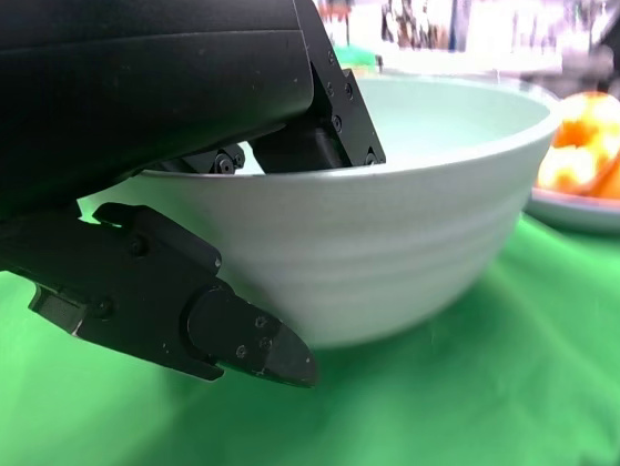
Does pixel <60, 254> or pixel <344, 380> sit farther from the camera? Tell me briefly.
That would be pixel <344, 380>.
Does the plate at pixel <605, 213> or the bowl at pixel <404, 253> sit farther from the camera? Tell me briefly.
That would be the plate.
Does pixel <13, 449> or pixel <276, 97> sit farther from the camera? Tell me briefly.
That would be pixel <13, 449>.
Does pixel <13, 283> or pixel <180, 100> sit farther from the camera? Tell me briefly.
That would be pixel <13, 283>.
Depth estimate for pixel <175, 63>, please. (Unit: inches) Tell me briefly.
Approximately 3.0 in.
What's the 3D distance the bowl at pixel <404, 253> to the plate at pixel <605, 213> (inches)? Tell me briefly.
8.8 in
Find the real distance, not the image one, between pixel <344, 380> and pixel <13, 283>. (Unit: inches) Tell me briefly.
It comes to 7.2 in.
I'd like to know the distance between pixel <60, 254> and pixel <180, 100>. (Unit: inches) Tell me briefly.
Just about 1.4 in.
